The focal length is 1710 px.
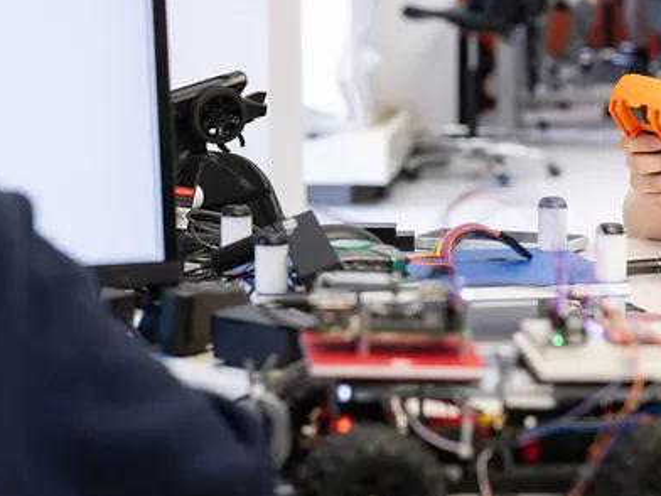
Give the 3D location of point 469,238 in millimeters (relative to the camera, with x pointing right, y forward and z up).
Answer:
(141, 1724, 9)

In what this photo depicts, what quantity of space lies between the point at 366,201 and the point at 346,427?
5.19m

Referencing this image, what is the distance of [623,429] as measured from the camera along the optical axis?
1.07m

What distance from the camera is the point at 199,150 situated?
1707 millimetres

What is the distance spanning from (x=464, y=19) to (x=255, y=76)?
371 centimetres

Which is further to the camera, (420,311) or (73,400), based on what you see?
(420,311)

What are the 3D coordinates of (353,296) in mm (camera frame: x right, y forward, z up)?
(15, 1135, -32)

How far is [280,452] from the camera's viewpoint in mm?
1086

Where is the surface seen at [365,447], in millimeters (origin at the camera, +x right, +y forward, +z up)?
(21, 1017, -118)

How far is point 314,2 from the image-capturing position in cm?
632

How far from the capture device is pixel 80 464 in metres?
0.93

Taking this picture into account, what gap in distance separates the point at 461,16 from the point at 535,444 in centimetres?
591

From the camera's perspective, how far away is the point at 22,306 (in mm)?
913

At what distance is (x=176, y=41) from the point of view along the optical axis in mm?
3299

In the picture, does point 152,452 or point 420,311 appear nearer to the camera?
point 152,452

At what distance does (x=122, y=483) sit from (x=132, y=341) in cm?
9

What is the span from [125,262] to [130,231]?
0.09ft

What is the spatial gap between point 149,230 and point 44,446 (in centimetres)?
54

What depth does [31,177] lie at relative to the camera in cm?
141

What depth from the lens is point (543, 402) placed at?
1089 millimetres
